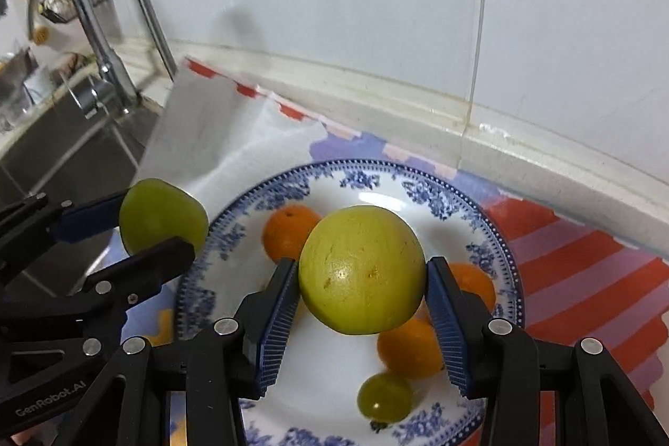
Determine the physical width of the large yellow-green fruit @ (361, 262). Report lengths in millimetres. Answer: 43
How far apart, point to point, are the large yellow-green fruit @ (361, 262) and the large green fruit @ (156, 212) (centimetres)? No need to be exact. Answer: 10
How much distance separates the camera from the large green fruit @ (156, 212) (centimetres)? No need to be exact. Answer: 13
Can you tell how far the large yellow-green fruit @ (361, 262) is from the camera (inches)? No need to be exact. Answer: 4
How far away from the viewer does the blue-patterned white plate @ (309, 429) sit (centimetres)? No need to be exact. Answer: 13
